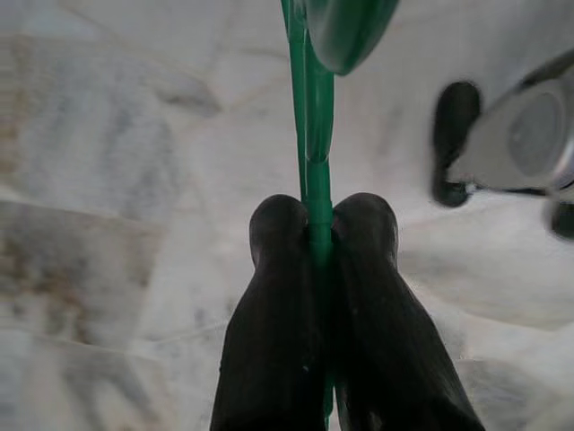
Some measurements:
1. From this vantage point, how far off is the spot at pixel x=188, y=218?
651 mm
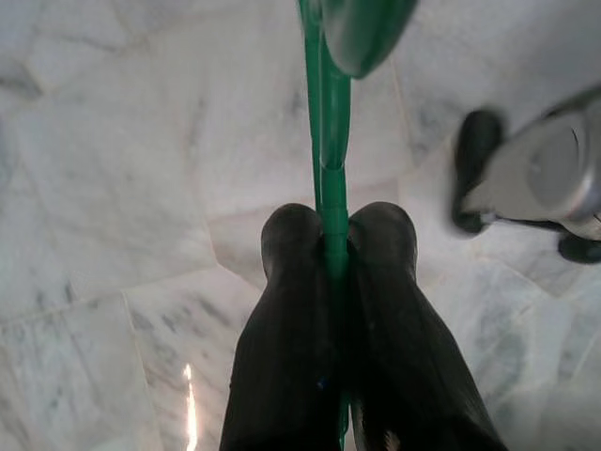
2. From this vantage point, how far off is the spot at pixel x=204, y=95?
591 mm
